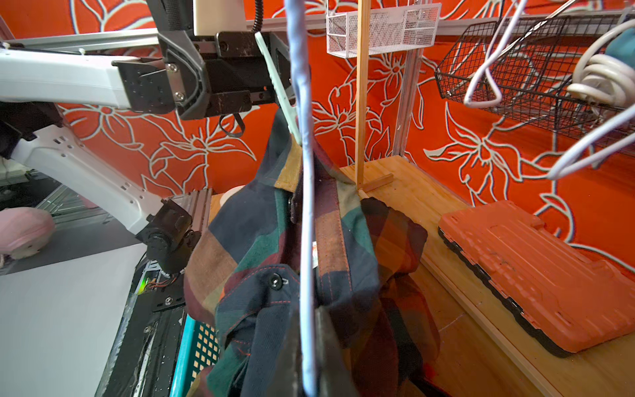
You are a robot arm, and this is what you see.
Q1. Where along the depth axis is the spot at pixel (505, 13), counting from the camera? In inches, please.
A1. around 18 in

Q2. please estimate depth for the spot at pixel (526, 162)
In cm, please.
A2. around 50 cm

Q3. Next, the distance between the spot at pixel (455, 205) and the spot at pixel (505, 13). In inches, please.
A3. around 16 in

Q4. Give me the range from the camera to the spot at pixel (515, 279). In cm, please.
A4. around 37 cm

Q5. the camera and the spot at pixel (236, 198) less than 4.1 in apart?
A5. nope

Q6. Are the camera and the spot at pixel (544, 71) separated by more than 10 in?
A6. yep

